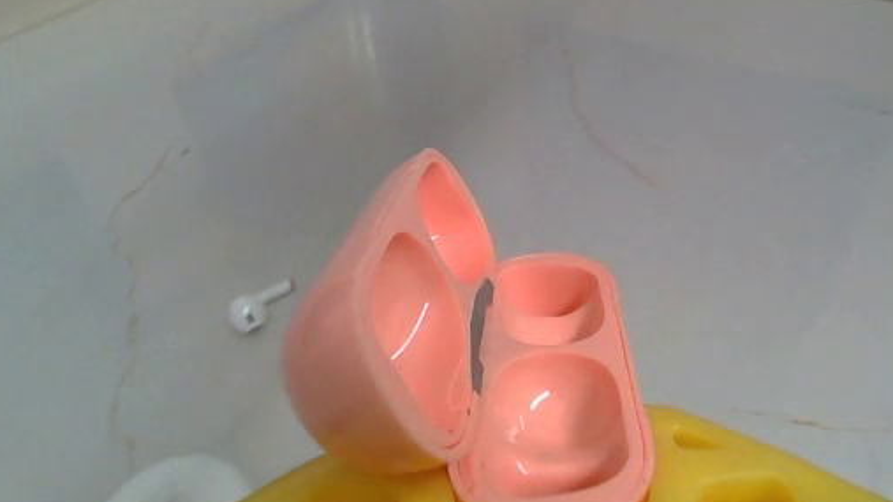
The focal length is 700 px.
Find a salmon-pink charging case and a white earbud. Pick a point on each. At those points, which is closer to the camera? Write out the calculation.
Salmon-pink charging case: pixel (546, 446), depth ≈ 7.7 cm
White earbud: pixel (249, 309), depth ≈ 29.9 cm
Comparison: 7.7 < 29.9
Closer to the camera: salmon-pink charging case
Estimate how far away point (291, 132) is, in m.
0.417
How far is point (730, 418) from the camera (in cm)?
27.0
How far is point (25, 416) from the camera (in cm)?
26.8
